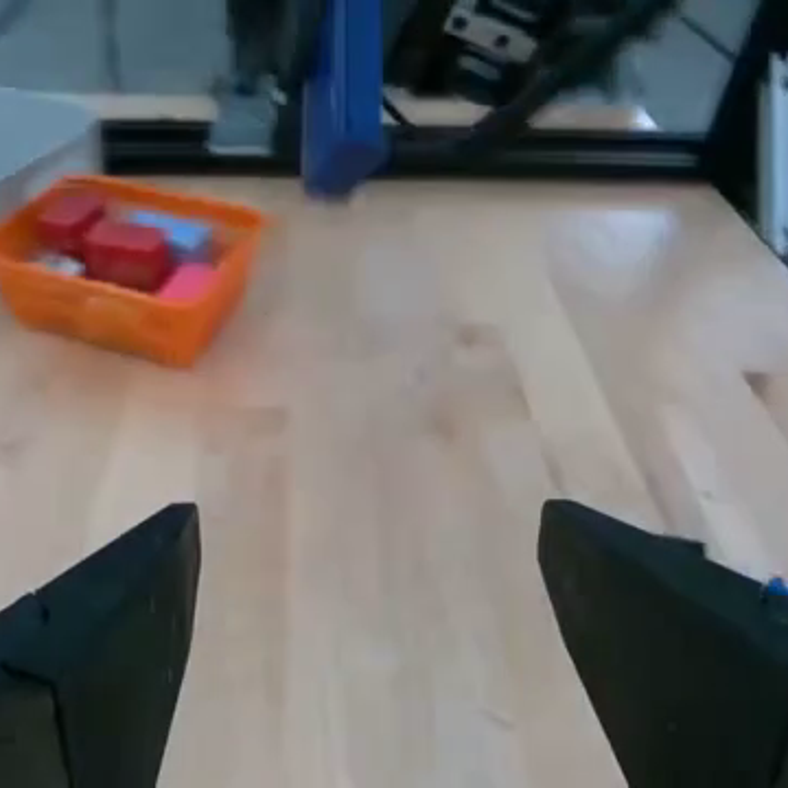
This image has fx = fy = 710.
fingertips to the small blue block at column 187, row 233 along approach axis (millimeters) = 360
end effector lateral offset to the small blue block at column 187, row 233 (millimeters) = left 84
